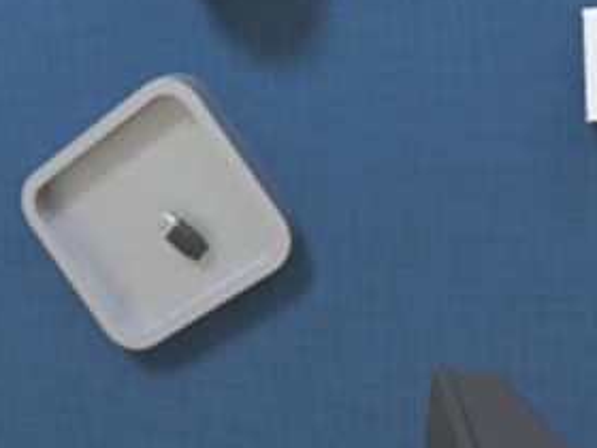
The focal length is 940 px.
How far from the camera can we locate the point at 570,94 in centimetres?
38.9

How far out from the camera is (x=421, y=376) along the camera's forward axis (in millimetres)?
440

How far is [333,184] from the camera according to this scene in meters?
0.42

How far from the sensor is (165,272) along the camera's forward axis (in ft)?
1.50

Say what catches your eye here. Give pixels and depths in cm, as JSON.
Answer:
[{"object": "tray", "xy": [150, 180], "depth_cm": 44.4}, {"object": "plug", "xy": [184, 237], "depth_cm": 44.0}]

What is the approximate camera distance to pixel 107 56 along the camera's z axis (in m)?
0.43

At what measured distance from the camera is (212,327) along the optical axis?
0.46 meters

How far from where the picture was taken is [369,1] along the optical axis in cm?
39.7
